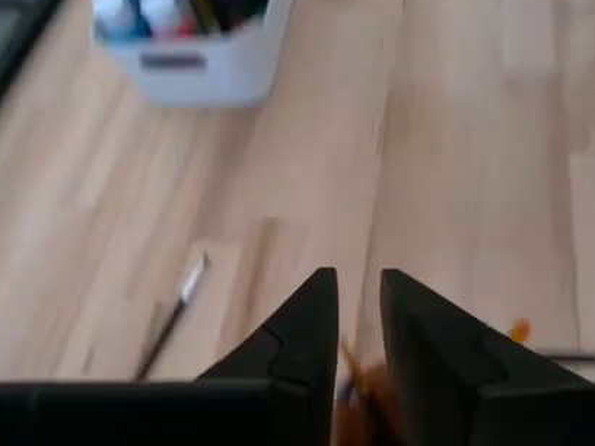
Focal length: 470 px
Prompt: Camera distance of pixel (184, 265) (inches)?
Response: about 14.3 inches

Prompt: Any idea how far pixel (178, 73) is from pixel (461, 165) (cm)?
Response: about 24.1 centimetres

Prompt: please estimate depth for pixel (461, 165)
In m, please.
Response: about 0.359 metres

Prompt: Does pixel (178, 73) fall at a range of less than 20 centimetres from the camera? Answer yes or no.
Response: no

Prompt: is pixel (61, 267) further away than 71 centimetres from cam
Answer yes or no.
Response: no

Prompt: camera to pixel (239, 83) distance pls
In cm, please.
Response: about 39.5 centimetres

